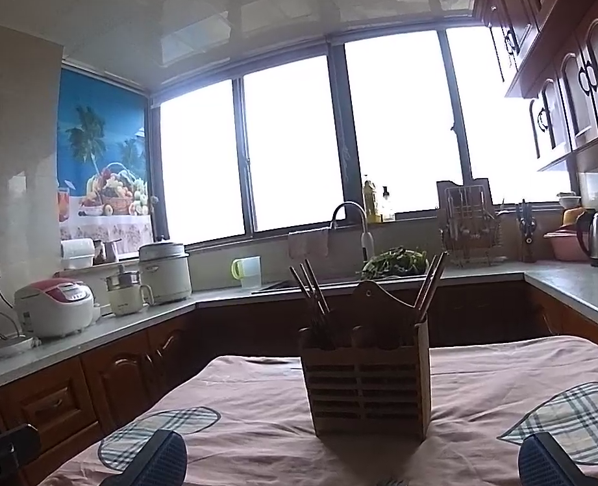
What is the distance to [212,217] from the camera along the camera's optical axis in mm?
2614

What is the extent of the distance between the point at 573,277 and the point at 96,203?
2.36 metres

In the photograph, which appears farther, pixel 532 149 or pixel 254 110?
pixel 254 110

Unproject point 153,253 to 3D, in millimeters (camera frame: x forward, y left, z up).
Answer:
(1907, 725, -32)

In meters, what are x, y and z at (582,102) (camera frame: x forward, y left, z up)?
(1.124, -0.986, 0.567)

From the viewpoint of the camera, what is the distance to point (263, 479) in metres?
0.37

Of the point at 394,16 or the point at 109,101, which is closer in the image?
the point at 394,16

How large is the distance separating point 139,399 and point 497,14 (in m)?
2.33

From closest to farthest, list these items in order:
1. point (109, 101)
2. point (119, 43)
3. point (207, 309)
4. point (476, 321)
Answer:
point (476, 321) < point (207, 309) < point (119, 43) < point (109, 101)

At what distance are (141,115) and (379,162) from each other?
1681 millimetres

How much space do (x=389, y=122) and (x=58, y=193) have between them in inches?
74.11

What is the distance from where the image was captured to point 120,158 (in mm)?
2380

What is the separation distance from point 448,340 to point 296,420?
1100 millimetres

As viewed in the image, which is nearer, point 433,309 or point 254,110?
point 433,309

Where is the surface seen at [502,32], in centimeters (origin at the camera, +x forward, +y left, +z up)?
(158.4, -92.7, 108.7)

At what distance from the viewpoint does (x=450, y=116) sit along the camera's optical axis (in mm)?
2134

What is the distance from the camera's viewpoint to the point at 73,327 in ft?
4.27

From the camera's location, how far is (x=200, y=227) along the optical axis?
8.669 feet

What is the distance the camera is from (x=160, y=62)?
231.7 cm

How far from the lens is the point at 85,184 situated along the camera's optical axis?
81.27 inches

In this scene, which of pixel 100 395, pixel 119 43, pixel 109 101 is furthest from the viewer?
pixel 109 101

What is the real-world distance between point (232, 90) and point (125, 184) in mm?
913

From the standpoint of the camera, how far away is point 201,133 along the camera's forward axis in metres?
2.63
